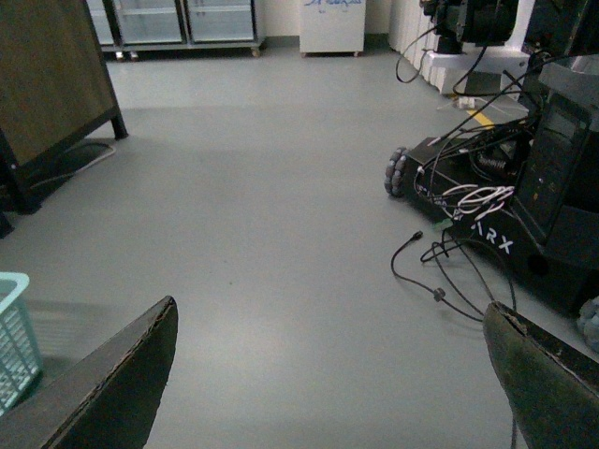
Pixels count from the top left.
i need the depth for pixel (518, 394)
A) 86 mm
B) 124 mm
A
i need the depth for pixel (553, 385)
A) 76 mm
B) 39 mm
A
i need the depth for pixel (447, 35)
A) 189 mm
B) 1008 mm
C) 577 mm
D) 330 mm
B
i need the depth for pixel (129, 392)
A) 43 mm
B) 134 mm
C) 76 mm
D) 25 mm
C
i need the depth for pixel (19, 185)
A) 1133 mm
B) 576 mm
A
